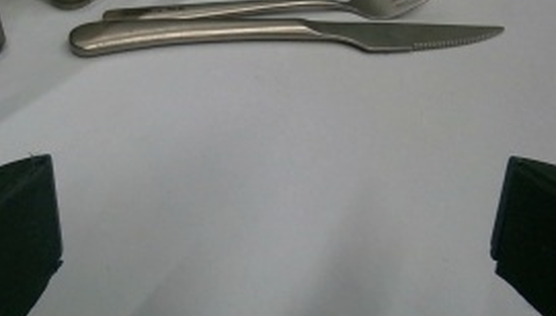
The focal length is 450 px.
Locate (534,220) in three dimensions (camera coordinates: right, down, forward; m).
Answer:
(0.043, 0.010, 0.079)

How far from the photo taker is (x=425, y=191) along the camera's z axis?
0.572 feet

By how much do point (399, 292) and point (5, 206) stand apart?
118 mm

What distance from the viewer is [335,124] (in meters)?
0.19

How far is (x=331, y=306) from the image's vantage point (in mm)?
137

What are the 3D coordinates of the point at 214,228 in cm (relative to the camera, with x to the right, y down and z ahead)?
(-2.1, 2.3, 14.5)

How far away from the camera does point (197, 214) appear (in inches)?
5.76

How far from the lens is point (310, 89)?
0.20 metres

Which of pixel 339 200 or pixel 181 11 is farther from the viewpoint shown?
pixel 181 11

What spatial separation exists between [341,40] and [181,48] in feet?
0.26

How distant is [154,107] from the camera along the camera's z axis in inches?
6.77

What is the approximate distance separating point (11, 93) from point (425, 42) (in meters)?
0.20

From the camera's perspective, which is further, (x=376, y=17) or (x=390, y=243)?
(x=376, y=17)

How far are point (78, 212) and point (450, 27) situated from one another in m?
0.21

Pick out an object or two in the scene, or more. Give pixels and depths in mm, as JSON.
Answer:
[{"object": "steel fork", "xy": [294, 5], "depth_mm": 233}, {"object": "steel knife", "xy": [282, 35], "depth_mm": 214}]

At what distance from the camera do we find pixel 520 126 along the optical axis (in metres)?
0.21

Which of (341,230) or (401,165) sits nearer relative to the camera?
(341,230)

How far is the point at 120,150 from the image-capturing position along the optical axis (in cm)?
15.6
